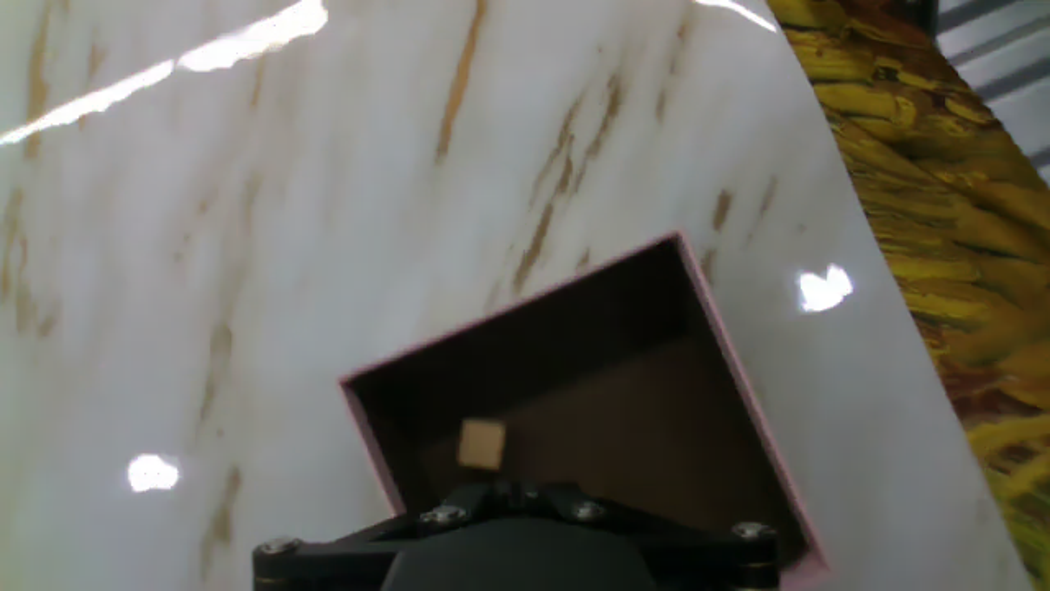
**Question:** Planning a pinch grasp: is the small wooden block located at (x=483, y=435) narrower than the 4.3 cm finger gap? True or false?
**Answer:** true

